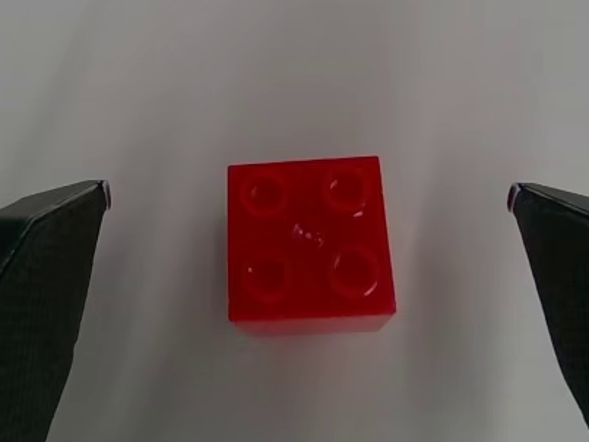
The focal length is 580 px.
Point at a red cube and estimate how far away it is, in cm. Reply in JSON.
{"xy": [310, 245], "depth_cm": 9.9}
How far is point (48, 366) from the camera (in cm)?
7.6
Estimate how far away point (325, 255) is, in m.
0.098
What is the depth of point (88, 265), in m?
0.093
